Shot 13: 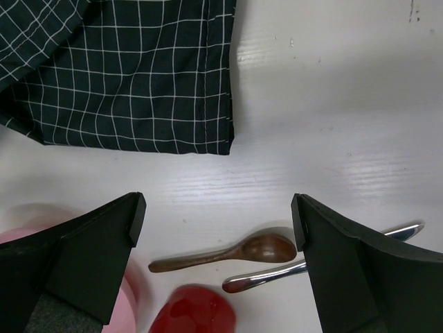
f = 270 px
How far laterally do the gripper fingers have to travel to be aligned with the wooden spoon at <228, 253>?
right: 0.7 centimeters
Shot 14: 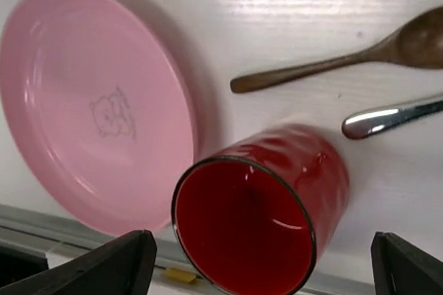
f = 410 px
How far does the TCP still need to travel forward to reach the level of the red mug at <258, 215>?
~9.3 centimeters
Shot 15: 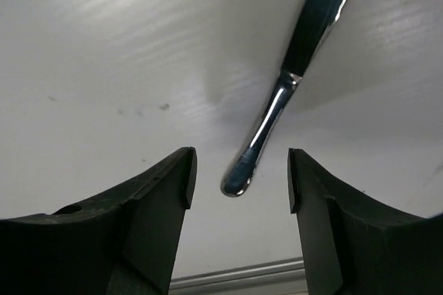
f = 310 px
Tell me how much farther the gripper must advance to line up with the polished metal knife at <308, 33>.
~3.4 centimeters
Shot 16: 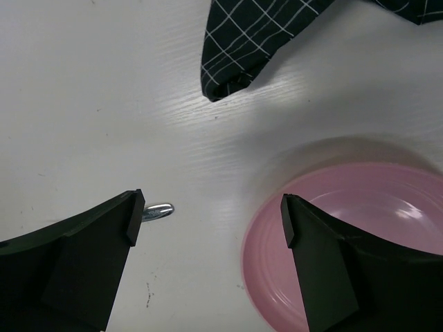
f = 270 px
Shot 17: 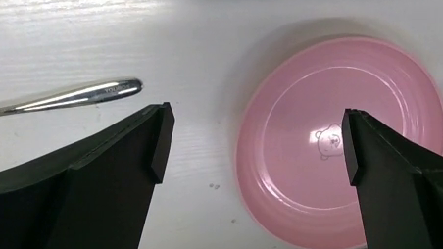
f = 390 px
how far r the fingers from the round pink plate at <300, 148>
~21.3 centimeters
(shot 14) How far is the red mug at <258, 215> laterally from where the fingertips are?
left: 0.9 centimeters
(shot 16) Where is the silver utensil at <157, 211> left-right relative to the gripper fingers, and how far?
left: 6.2 centimeters
